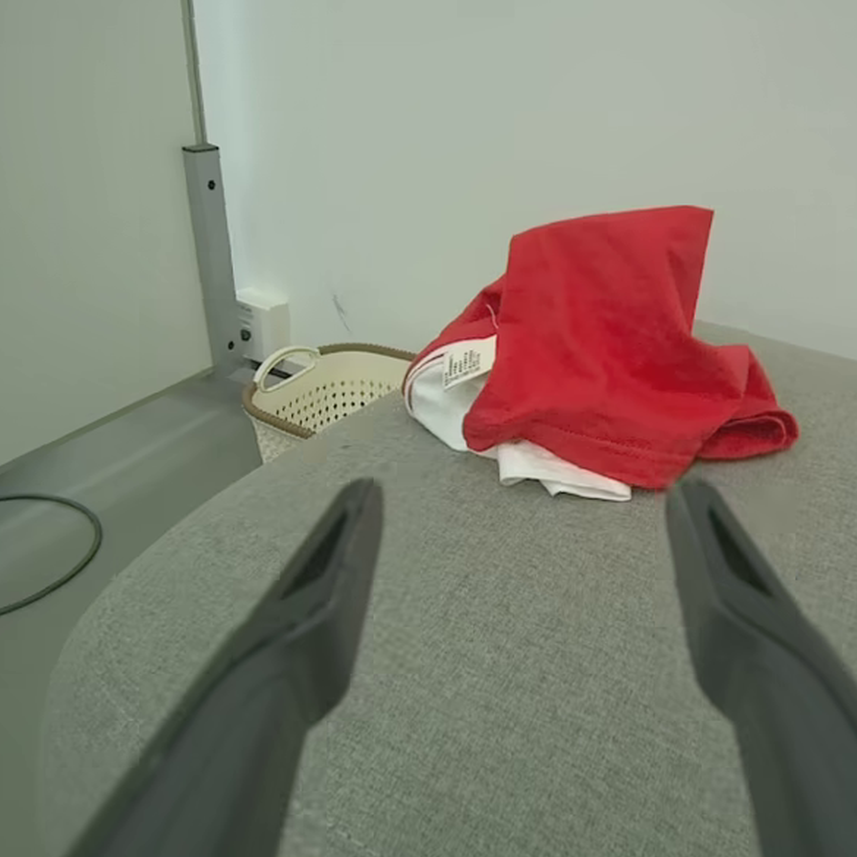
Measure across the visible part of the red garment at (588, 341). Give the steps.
Real span: about 13.1 cm
Endpoints: (542, 226), (646, 486)
Apparent span = sqrt((646 - 542)^2 + (486 - 226)^2) = 280 px
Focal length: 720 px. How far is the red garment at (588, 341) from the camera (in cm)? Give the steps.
Distance = focal length * real span / apparent span = 720 * 13.1 / 280 = 33.7 cm
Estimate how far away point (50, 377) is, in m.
0.76
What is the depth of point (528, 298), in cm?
33.4
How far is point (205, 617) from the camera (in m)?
0.26
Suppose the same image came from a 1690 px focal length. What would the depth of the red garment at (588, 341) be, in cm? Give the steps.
Distance = focal length * real span / apparent span = 1690 * 13.1 / 280 = 79.1 cm
